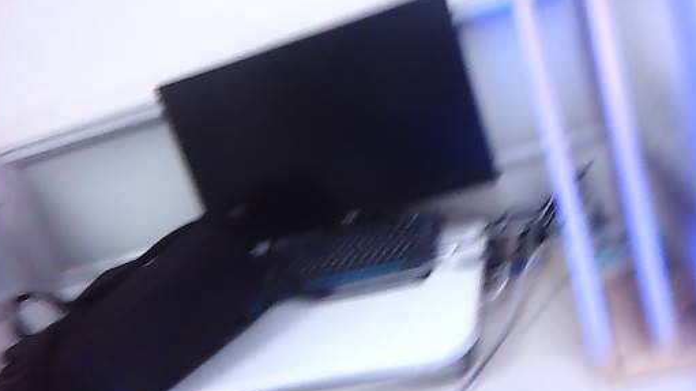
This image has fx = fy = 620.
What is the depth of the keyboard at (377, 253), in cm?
108.8
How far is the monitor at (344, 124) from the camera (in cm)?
112.9
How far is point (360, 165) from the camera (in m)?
1.06
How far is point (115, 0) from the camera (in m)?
1.16
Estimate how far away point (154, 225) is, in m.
1.30
